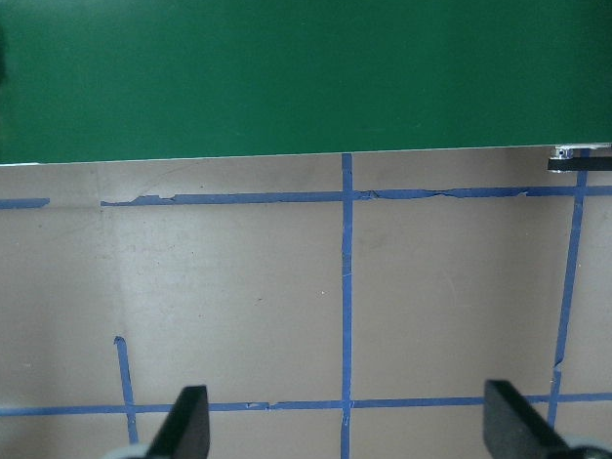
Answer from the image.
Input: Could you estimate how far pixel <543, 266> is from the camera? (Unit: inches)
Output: 18.8 in
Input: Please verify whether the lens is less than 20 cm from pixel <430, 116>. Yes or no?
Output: no
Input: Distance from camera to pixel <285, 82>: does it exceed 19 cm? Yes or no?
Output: yes
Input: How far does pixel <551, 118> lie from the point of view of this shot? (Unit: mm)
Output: 369 mm
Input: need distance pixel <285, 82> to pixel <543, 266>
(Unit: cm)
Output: 32.9 cm
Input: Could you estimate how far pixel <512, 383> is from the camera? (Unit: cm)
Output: 51.0 cm
